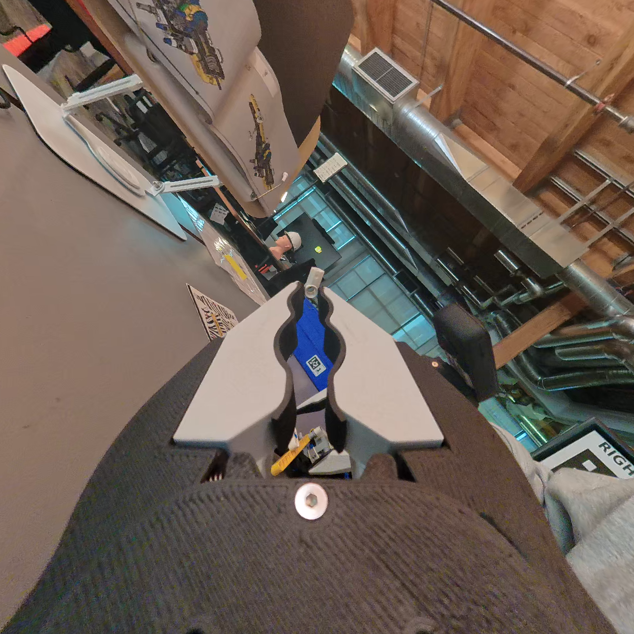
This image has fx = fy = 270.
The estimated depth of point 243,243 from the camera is two hundred eighty-six centimetres.
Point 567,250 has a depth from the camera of two hundred thirty-five centimetres.
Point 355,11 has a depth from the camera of three hundred fifty-seven centimetres.
